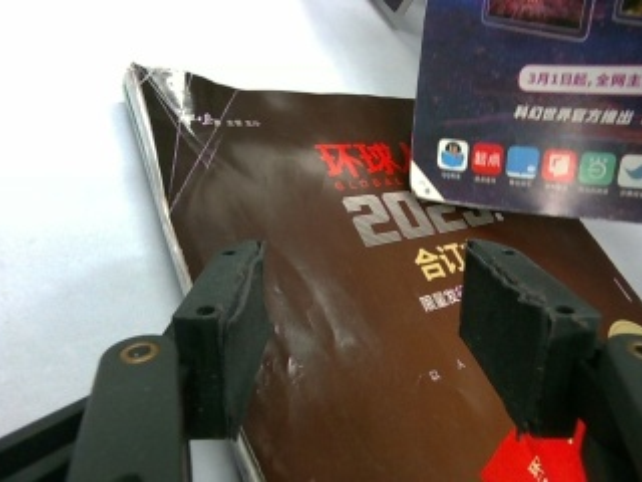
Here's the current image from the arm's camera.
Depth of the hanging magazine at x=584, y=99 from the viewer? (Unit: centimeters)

16.1 cm

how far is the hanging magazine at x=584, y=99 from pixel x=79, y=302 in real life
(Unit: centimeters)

18.3 cm

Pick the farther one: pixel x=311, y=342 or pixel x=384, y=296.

pixel x=384, y=296

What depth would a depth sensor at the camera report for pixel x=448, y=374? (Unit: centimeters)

14.3 cm

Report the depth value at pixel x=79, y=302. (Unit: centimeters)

11.6 cm

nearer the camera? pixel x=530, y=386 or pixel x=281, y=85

pixel x=530, y=386

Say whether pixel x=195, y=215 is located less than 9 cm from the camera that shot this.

no

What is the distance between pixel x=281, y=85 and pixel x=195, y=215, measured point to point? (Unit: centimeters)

9.8 cm

